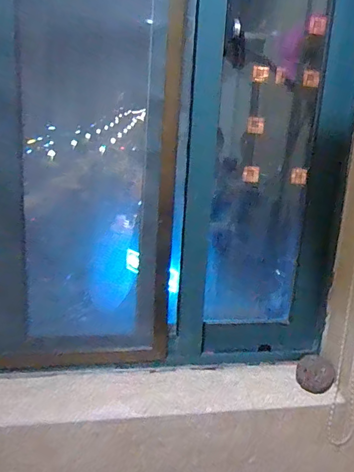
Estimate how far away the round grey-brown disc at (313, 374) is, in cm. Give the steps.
Edge pixels: (295, 374), (336, 374)
Real span ≈ 8.9 cm
Apparent span = 336 - 295 = 41 px
Focal length ≈ 370 px
Depth = focal length * real span / apparent span = 370 * 8.9 / 41 = 80.3 cm
